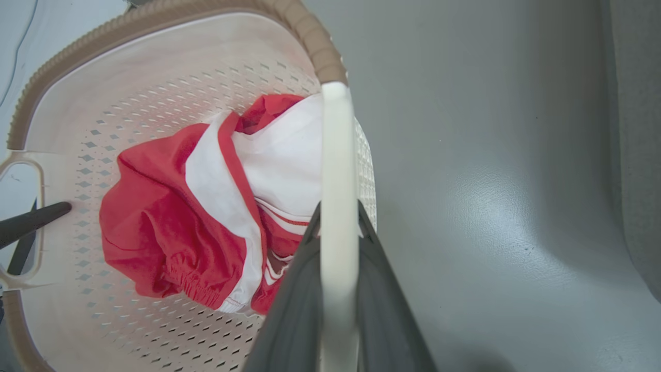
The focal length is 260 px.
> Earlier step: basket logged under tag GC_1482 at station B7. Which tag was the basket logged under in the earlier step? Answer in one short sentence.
The basket was logged under tag GC_1482.
> How far away does the garment located at (170, 217) sit from the point where this was shot? Use millimeters. Leave out the unit.
196
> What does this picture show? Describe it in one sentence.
A dark gripper is at the pale rim or handle of a perforated basket that holds red and white clothing, with a plain grey surface to the right.
> Depth order question: does the spot at (228, 204) come after the spot at (394, 33) going away from the camera?
no
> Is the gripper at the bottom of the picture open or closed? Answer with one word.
Closed
